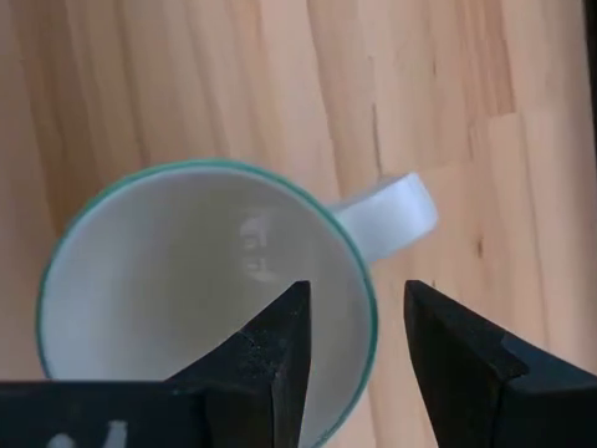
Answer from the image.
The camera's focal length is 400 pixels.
* **lens-to-spot at pixel (281, 163) distance:** 20 cm
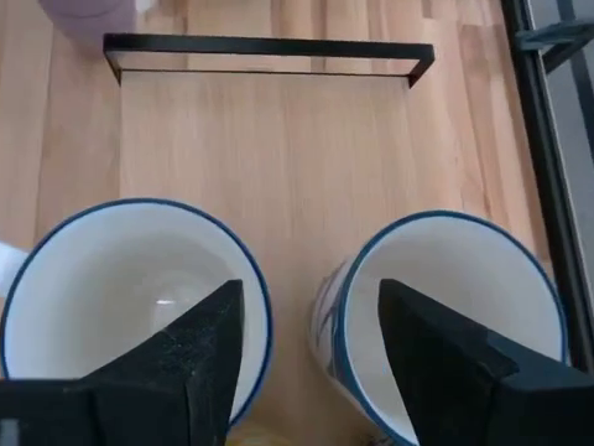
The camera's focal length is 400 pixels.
* **lens-to-spot at pixel (135, 231) distance:** 14 cm
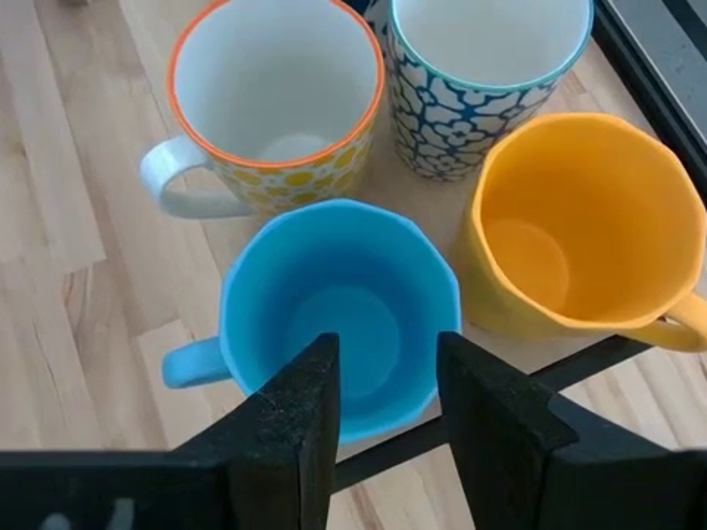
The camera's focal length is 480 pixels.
* **lens-to-orange-yellow mug at pixel (588, 221) distance:** 24 cm
